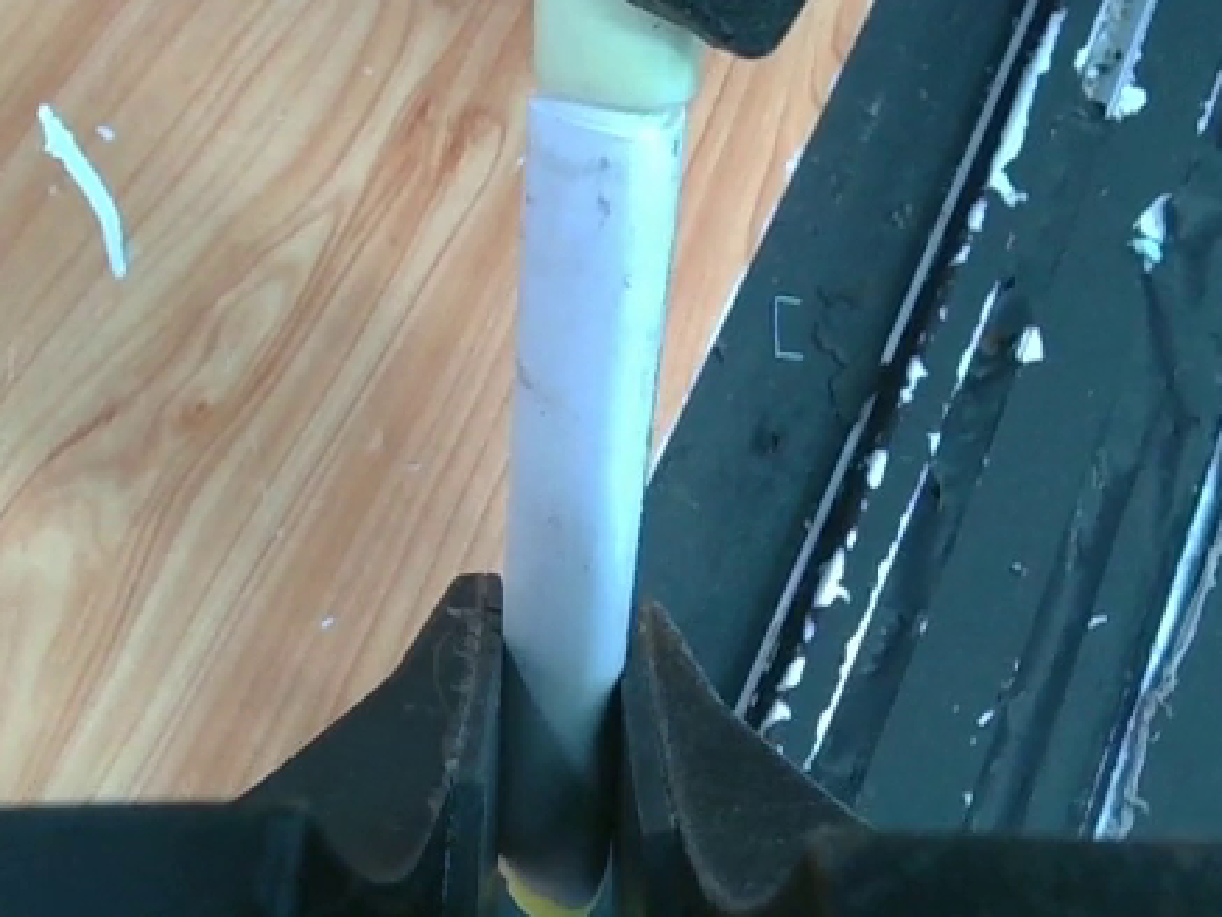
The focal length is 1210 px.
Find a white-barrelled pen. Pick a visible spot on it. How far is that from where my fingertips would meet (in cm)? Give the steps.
Where the fingertips would meet: at (564, 616), depth ≈ 14.9 cm
White-barrelled pen: at (594, 426), depth ≈ 10.0 cm
Forward = object depth − fingertip depth = 10.0 − 14.9 = -4.9 cm
Right of the fingertips ≈ 0.3 cm
Down from the fingertips ≈ -2.2 cm
Total distance = √(forward² + right² + down²) = √((-4.9)² + 0.3² + (-2.2)²) = 5.4 cm
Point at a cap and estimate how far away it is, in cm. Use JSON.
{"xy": [594, 48], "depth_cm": 8.5}
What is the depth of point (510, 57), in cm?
22.7
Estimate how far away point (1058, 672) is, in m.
0.219
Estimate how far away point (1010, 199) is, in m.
0.242
